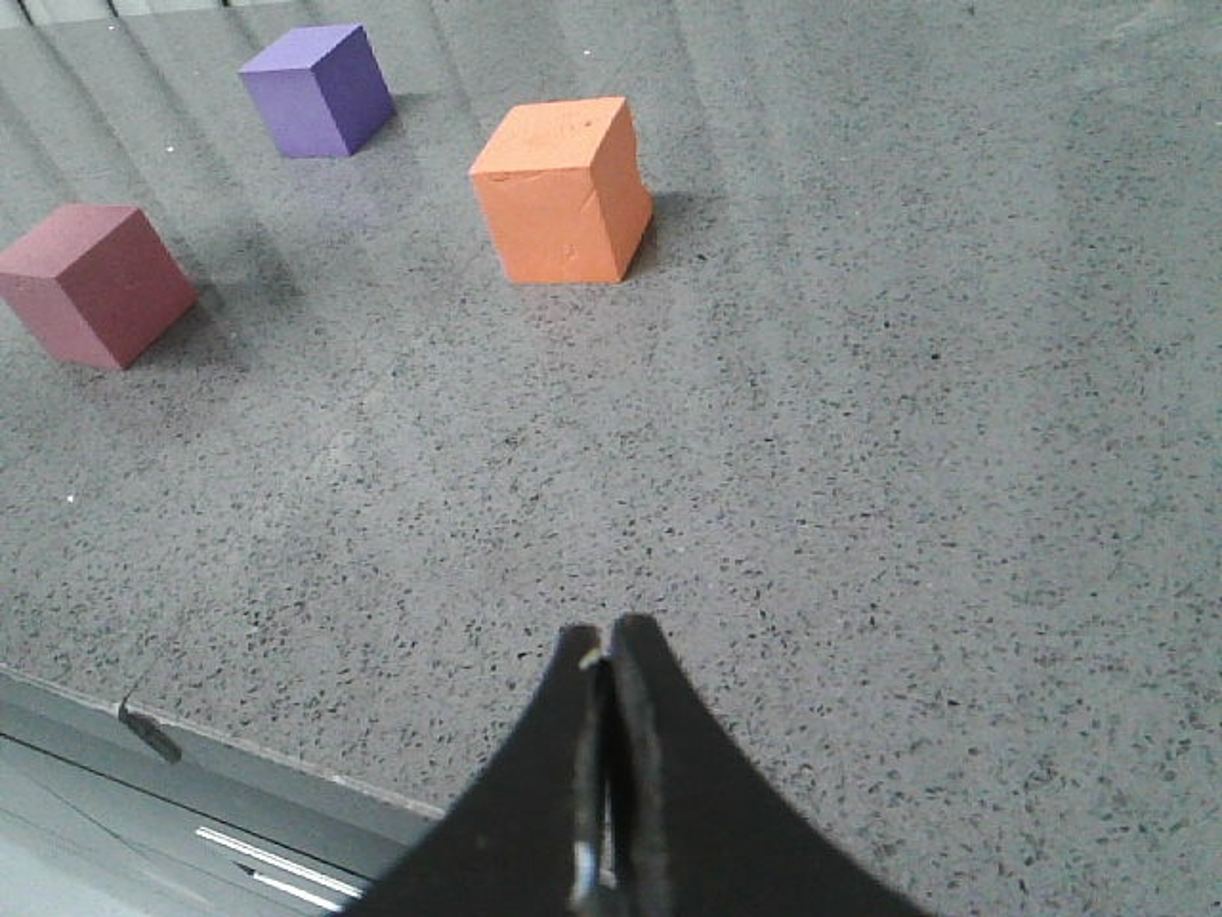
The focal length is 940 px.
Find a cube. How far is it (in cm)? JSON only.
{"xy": [566, 201], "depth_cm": 41.8}
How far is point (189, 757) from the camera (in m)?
0.343
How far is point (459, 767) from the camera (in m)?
0.284
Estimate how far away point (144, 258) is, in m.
0.486
